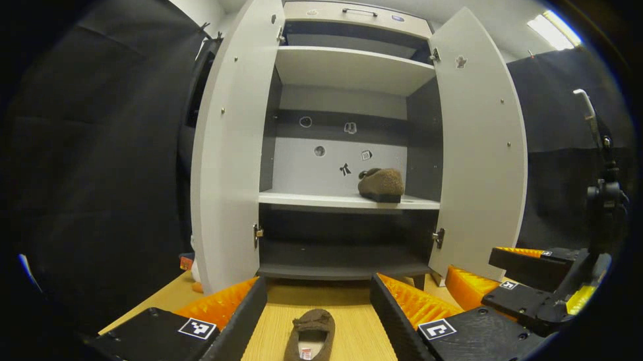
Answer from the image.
[request] Please compare pixel 403,159 and pixel 254,201 and say which is nearer to the camera.
[reply] pixel 254,201
[request] how far away is pixel 254,201 from pixel 427,315
Roughly is fine.
[reply] approx. 40 cm
[request] how far away is pixel 221,132 from the camera in this shot
Roughly is fine.
[reply] approx. 24 cm
[request] Distance of pixel 427,315 from the lens? Roughly is fine.
[reply] approx. 8 cm
[request] Can you tell how much farther the camera is from pixel 340,83 than from pixel 489,267? Roughly is fine.
[reply] approx. 42 cm
[request] Could you work out the distance between pixel 403,159 and pixel 221,132? Roughly is fine.
[reply] approx. 67 cm
[request] Determine whether pixel 418,89 is positioned at a distance of less than 40 cm from the camera.
[reply] no
[request] Estimate, in the real 3D scene, the distance from pixel 418,89 to pixel 340,83. Roughly is fine.
[reply] approx. 27 cm
